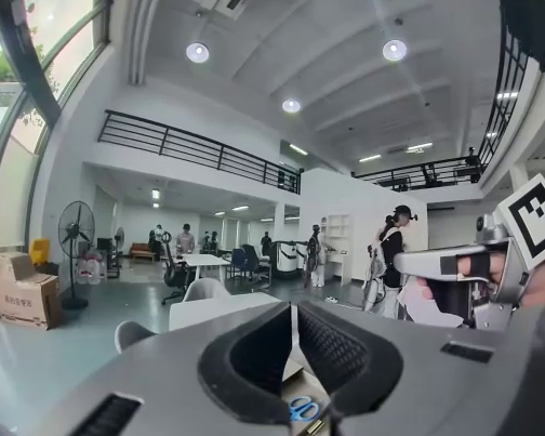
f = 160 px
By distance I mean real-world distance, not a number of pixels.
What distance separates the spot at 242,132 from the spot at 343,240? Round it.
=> Close to 4.11 metres.
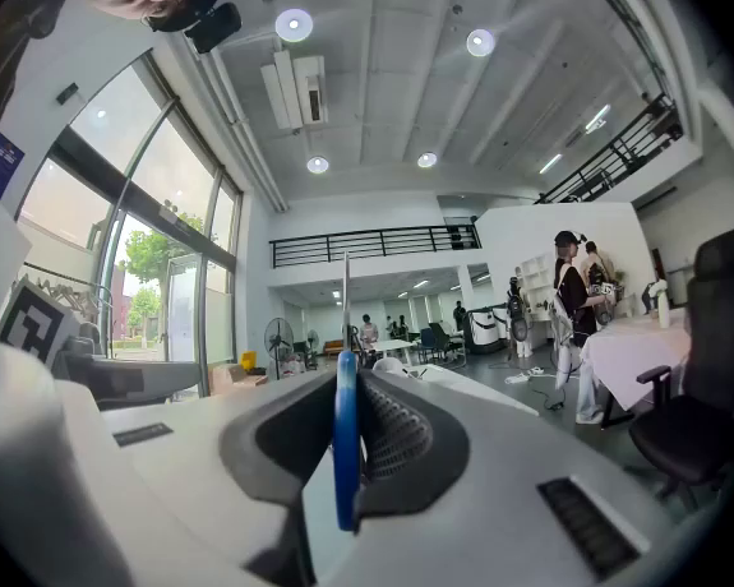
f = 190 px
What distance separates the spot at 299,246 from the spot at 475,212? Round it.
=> Close to 6.41 metres.
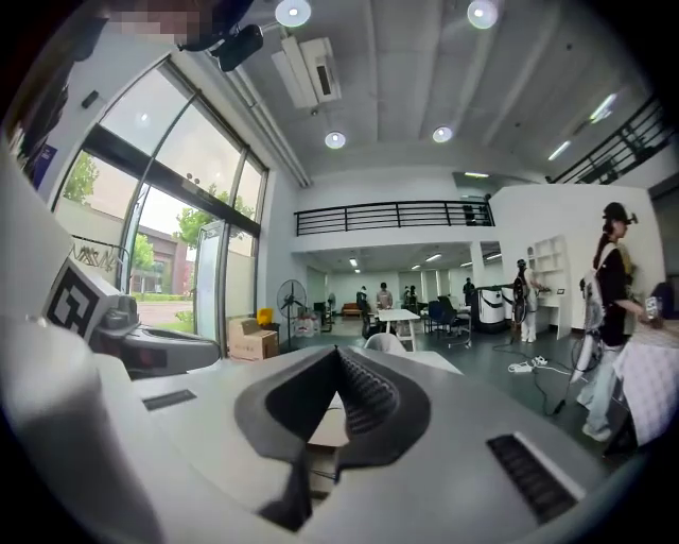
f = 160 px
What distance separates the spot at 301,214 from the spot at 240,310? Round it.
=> Close to 3.11 metres.
